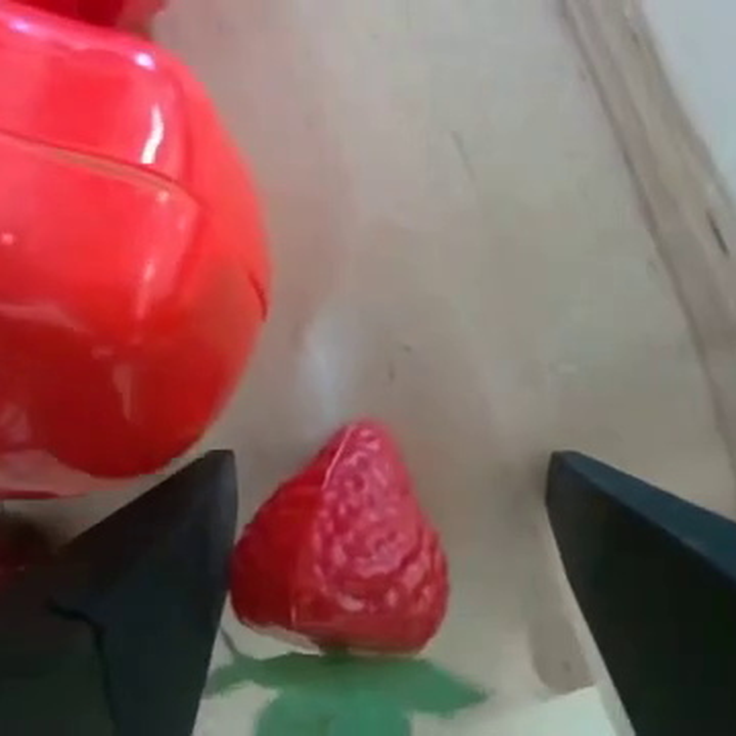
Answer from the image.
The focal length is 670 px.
<question>Across, is the small toy strawberry at [338, 542] bigger than 0.014 metres?</question>
<answer>yes</answer>
<question>How much distance separates the camera from the glossy red fruit at [5, 287]? In m, please. Answer in a sentence.</question>
<answer>Its depth is about 0.056 metres.</answer>
